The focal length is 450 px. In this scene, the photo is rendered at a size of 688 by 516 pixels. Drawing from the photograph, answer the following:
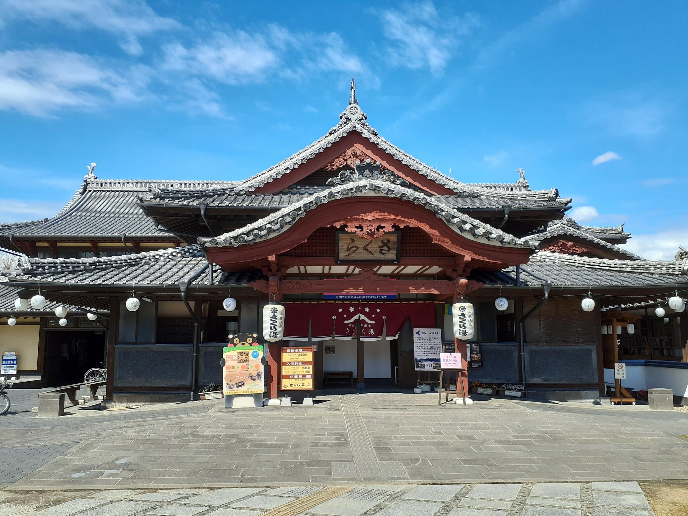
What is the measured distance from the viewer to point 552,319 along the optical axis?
48.6 feet

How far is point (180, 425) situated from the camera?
976 centimetres

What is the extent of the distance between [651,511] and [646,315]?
2188cm

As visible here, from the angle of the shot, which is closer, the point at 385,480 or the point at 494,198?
the point at 385,480

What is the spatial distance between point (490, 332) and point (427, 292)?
3.77 metres

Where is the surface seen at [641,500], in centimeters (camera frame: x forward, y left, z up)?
(633, -420, -342)

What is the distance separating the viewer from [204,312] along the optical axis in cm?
1532

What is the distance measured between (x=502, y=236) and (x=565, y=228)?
1099 centimetres

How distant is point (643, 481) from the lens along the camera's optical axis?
713 cm

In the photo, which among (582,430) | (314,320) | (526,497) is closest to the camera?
(526,497)

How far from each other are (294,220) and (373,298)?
4.62 m

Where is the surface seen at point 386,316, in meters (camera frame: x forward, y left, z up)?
(14.12, -1.34, -1.86)

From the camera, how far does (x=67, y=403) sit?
16391 mm

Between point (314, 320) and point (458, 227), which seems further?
point (314, 320)

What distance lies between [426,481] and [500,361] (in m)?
8.37

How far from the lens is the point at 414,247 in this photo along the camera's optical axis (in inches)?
480

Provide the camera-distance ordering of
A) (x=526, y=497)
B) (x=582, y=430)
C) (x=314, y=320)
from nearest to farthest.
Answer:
1. (x=526, y=497)
2. (x=582, y=430)
3. (x=314, y=320)

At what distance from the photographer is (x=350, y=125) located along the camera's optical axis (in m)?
14.6

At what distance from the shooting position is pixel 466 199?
1515cm

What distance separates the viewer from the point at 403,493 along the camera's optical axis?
6551mm

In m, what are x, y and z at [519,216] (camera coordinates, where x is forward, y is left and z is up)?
(14.53, -5.68, 1.33)

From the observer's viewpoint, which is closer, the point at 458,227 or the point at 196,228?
the point at 458,227

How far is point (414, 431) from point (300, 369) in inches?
145
